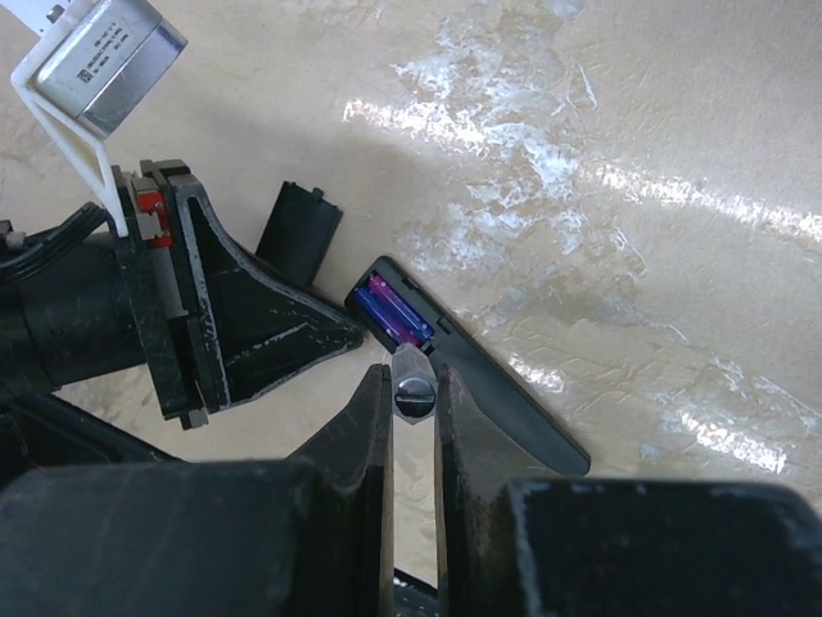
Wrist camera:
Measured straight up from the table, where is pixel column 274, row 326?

roughly 6.2 cm

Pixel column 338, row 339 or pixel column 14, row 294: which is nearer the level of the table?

pixel column 338, row 339

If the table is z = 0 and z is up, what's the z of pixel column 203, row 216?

roughly 10.1 cm

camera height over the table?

roughly 25.5 cm

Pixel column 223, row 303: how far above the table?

roughly 8.4 cm

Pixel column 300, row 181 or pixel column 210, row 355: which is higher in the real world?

pixel column 210, row 355

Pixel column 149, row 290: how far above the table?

roughly 11.7 cm

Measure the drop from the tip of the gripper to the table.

roughly 11.7 cm

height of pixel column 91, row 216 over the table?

roughly 12.6 cm

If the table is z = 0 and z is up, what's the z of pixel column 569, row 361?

roughly 0.0 cm

